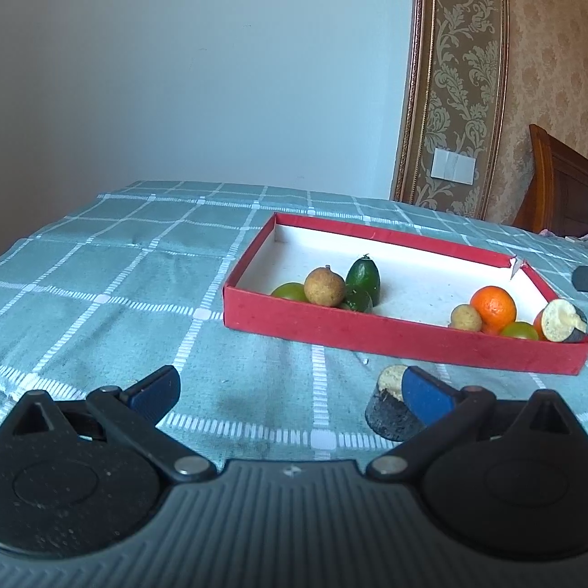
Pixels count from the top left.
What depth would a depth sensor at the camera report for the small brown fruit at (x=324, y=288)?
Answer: About 0.209 metres from the camera.
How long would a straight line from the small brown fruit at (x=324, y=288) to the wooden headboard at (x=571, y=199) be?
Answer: Roughly 1.483 metres.
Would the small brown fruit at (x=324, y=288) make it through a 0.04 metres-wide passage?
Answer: Yes
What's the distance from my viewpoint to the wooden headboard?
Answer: About 1.032 metres from the camera.
